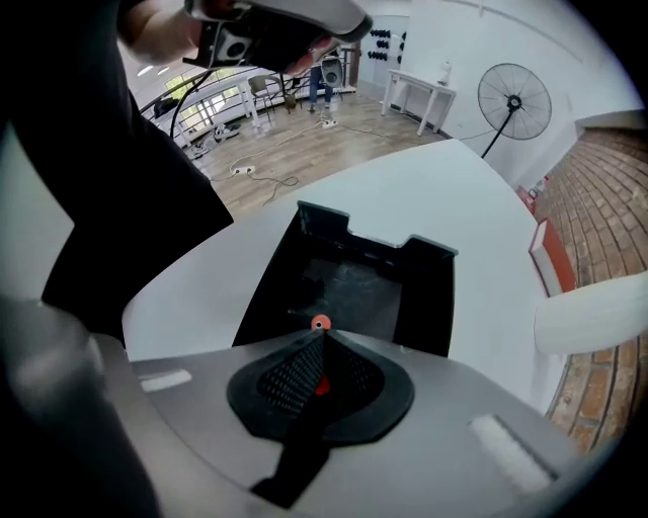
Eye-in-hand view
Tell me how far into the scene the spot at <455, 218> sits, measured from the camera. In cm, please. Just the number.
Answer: 17
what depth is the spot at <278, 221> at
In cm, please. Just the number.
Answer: 16
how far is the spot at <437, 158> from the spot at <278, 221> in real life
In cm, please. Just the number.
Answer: 31
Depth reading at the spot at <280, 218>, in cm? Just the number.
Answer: 16
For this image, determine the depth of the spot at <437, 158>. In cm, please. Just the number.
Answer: 22
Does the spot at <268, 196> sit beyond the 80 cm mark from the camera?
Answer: Yes
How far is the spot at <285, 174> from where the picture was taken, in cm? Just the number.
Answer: 120
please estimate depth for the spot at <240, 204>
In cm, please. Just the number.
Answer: 107
